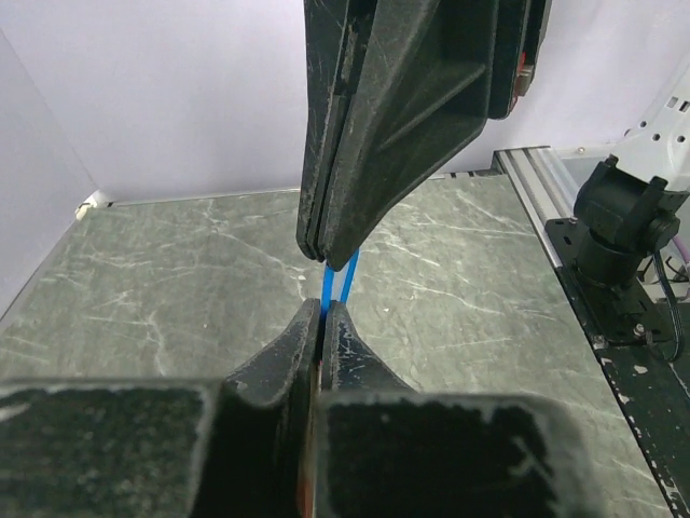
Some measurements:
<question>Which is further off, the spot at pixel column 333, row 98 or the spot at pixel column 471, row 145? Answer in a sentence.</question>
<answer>Between the spot at pixel column 333, row 98 and the spot at pixel column 471, row 145, the more distant from the lens is the spot at pixel column 471, row 145.</answer>
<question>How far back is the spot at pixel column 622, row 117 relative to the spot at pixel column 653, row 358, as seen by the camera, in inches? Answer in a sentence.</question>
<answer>The depth of the spot at pixel column 622, row 117 exceeds that of the spot at pixel column 653, row 358 by 9.9 in.</answer>
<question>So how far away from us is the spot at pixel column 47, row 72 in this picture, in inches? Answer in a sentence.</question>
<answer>From the lens, the spot at pixel column 47, row 72 is about 24.4 in away.</answer>
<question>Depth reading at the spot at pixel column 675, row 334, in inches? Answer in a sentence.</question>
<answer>From the viewpoint of this photo, the spot at pixel column 675, row 334 is 16.9 in away.</answer>
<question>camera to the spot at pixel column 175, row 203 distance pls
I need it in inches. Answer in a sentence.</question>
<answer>Looking through the camera, the spot at pixel column 175, row 203 is about 27.7 in away.</answer>
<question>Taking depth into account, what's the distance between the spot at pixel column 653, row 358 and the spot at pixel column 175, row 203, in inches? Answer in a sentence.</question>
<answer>A straight line from the spot at pixel column 653, row 358 to the spot at pixel column 175, row 203 would be 27.1 in long.</answer>
